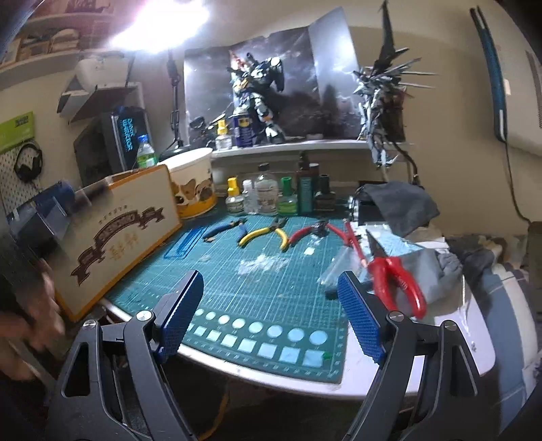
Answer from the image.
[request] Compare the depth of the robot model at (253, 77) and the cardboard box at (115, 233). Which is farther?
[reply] the robot model
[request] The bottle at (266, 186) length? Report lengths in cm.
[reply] 11.2 centimeters
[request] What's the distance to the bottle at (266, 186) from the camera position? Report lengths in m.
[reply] 0.442 meters
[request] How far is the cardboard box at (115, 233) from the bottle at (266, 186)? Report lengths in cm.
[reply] 31.4 centimeters
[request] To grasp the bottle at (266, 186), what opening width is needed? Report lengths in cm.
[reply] 4.9 centimeters
